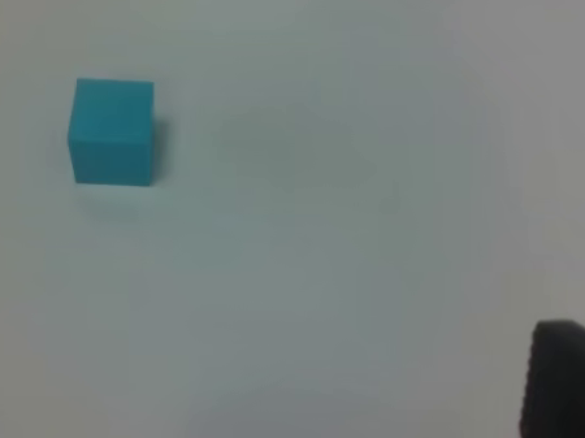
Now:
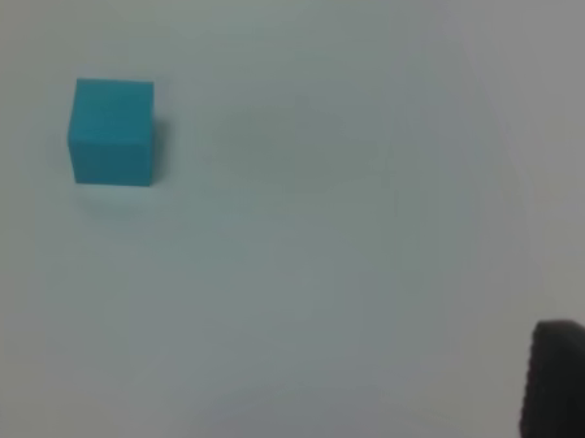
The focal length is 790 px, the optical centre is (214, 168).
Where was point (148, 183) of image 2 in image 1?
[149, 183]
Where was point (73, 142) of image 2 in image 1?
[73, 141]
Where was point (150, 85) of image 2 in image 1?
[150, 85]
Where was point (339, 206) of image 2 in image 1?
[340, 205]
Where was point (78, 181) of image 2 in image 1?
[79, 181]
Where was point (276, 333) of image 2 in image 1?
[276, 333]
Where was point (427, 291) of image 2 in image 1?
[427, 291]
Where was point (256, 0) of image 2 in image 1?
[257, 0]
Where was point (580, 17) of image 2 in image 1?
[581, 17]
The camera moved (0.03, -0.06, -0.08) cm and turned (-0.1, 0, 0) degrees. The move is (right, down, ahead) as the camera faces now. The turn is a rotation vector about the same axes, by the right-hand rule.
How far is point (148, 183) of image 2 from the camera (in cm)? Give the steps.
Match in image 1: (149, 183)
Lens distortion: small
Corrected for the turn = (149, 183) rotated by (0.1, 0, 0) degrees = (149, 182)
Parallax in x = 149 - 148 = 1 px, too small to triangulate
Depth ≈ 41.9 cm
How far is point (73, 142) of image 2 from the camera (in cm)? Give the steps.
Match in image 1: (73, 141)
Lens distortion: small
Corrected for the turn = (73, 141) rotated by (0.1, 0, 0) degrees = (73, 140)
Parallax in y = 140 - 142 = -2 px, too small to triangulate
Depth ≈ 39.0 cm
